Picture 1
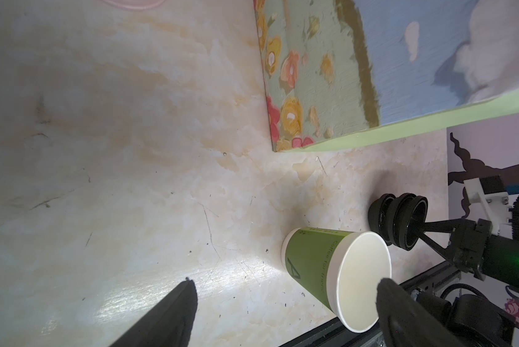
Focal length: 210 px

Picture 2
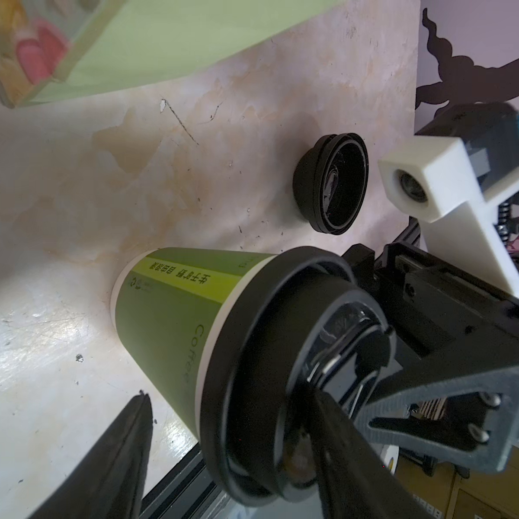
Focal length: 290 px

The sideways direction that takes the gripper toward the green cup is left.
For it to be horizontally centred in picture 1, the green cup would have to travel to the left.
